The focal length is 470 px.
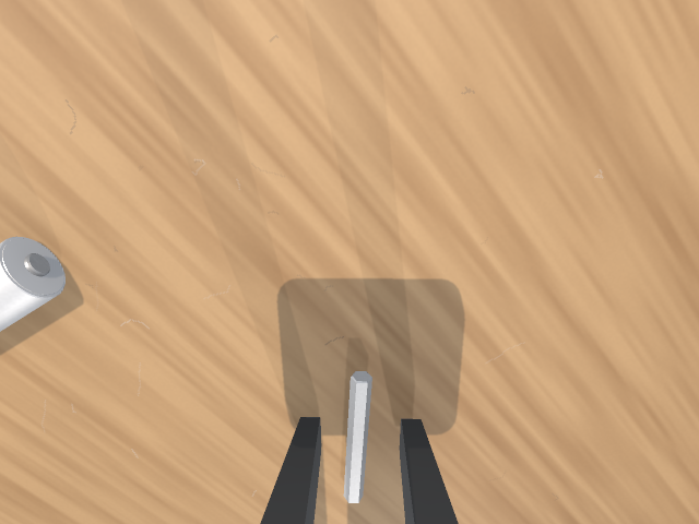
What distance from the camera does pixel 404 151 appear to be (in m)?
0.094

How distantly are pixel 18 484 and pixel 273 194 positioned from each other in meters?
0.109

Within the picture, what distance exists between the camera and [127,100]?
0.089 m

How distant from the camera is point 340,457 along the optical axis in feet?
0.412

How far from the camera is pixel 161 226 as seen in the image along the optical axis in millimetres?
99

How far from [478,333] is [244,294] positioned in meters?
0.056

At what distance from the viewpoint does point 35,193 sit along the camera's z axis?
0.313 feet

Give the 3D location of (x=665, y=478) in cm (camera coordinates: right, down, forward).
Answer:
(9.0, 6.1, 13.2)

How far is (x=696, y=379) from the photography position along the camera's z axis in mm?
118

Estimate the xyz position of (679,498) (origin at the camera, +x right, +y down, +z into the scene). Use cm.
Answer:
(9.6, 6.9, 13.5)

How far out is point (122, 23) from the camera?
0.275 ft

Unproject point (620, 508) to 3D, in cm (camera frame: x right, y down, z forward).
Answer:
(7.9, 7.2, 13.6)

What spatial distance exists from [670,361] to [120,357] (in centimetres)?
13.5

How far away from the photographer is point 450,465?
0.128 metres

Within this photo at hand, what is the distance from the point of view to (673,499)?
0.444 feet
